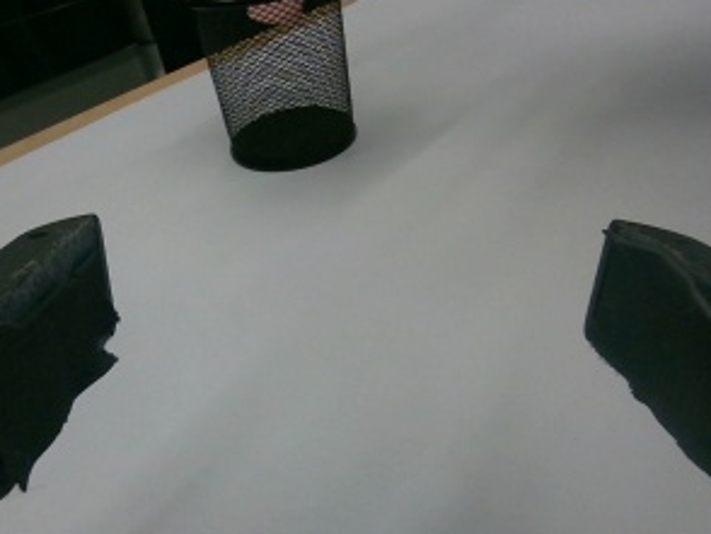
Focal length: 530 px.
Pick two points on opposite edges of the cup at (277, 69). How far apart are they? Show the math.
Physical span ≈ 8.0 cm
Edge pixels: (210, 75), (347, 64)
Span in the image = sqrt((347 - 210)^2 + (75 - 64)^2) = 137 px
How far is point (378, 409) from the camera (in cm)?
17.3
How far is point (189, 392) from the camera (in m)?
0.192
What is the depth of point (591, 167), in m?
0.269
